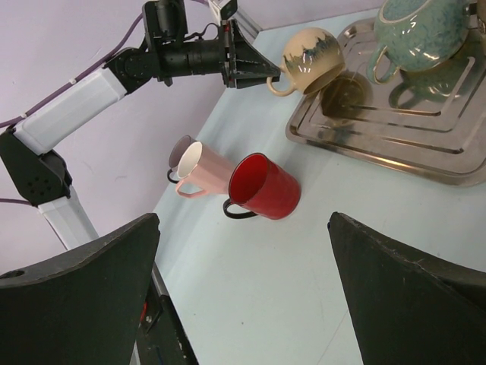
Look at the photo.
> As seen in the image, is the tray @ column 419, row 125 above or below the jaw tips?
above
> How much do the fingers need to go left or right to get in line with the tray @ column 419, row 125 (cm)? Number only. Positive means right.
22.8
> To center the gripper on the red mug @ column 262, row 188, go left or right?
right
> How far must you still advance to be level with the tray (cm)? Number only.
22.2
